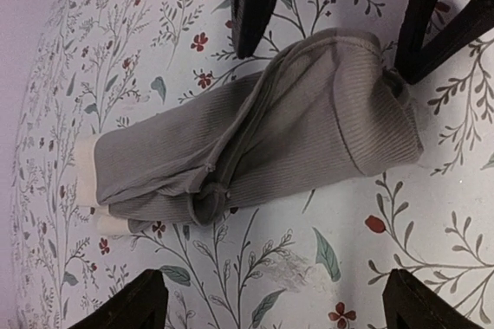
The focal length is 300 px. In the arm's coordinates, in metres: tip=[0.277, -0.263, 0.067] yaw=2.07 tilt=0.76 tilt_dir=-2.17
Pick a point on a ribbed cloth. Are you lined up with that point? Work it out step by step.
Ribbed cloth: pixel (315, 121)
Spot straight below the gripper: (323, 258)
Offset right in the image ~ 0.005 m (measured parallel to the ground, though from here the point appears left of the landing spot)
Offset up in the image ~ 0.068 m
Image right, in the arm's axes = (cos(yaw), sin(yaw)) = (cos(2.07), sin(2.07)) = (-0.479, 0.878)
Image up, in the arm's axes = (-sin(yaw), cos(yaw)) = (-0.878, -0.479)
Move = offset right * image right + offset up * image up = 0.005 * (-0.479, 0.878) + 0.068 * (-0.878, -0.479) = (-0.062, -0.028) m
New position = tip + move = (0.277, -0.263) + (-0.062, -0.028) = (0.215, -0.291) m
Length of the move = sqrt((-0.062)**2 + (-0.028)**2) = 0.068 m
Lined up (within 0.02 m)? 0.068 >= 0.02, so no
